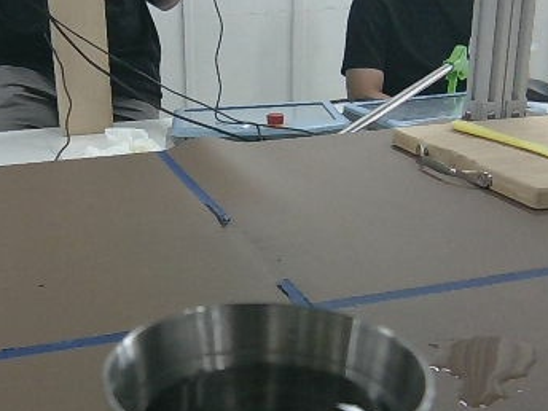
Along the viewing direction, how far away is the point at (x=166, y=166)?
729 millimeters
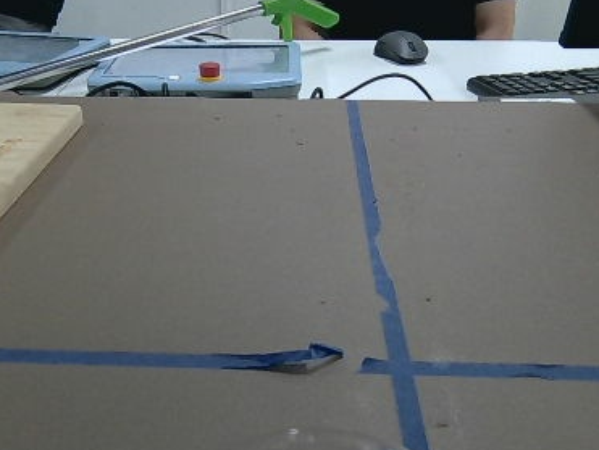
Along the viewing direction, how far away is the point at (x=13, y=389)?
321 millimeters
